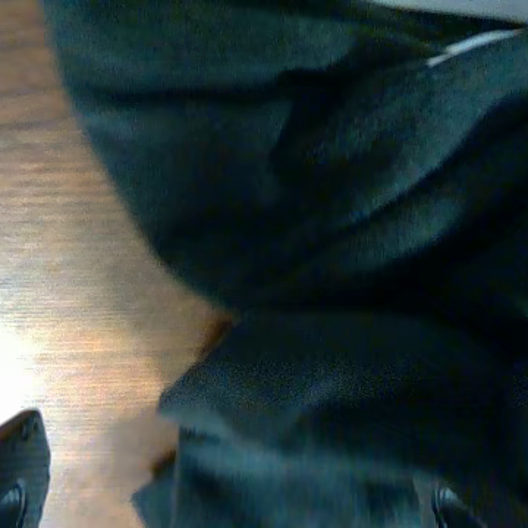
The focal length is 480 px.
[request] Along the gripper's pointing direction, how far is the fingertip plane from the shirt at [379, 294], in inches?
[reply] About 1.5 in.
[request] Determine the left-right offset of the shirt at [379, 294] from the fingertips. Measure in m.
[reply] For the shirt at [379, 294]: 0.039 m right.
